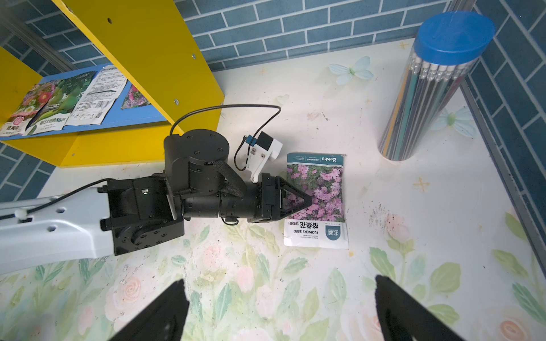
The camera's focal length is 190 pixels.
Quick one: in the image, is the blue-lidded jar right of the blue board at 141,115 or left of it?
right

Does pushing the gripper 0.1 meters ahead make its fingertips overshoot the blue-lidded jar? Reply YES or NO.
NO

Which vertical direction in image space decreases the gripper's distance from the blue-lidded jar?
up

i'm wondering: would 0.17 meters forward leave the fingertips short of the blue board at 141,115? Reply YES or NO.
YES

